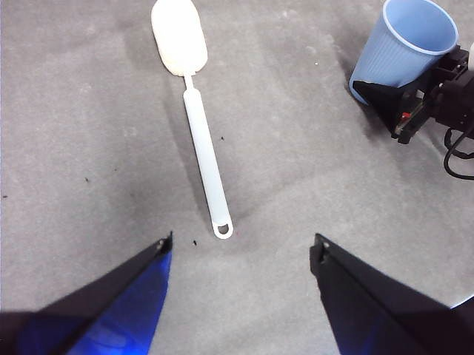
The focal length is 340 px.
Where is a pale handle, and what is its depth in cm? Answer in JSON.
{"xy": [193, 101], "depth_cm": 36.3}
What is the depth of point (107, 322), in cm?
8.1
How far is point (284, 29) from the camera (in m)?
0.465
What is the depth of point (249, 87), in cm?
41.7
